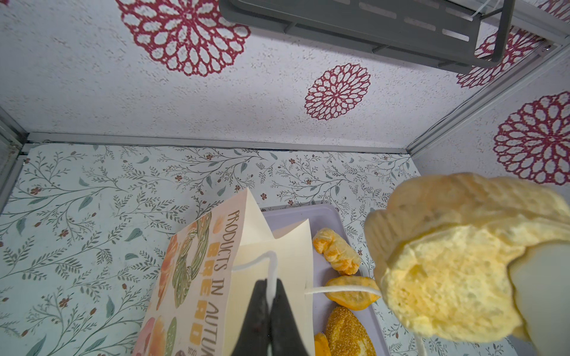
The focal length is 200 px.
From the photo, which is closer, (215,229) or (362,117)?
(215,229)

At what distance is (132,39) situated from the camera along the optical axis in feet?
1.132

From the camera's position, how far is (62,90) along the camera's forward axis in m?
0.394

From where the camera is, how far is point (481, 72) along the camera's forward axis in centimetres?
54.5

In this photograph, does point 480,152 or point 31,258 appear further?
point 480,152

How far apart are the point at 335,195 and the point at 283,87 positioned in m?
0.315

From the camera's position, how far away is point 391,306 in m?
0.103

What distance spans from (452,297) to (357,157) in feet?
2.090

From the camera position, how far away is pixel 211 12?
13.12 inches

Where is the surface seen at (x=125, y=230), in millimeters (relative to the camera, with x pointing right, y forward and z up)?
(-287, 404, -103)

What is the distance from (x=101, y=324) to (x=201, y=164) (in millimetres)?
335

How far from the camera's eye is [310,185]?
0.575 m

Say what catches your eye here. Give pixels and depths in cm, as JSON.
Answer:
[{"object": "round crumbly bun", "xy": [447, 271], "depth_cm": 9.0}]

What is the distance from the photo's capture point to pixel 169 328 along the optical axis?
0.217 m

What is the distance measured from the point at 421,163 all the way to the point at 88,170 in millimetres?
1053

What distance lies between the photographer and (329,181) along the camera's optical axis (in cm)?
60.0

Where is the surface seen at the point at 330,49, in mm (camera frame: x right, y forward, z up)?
(132, 422, 253)
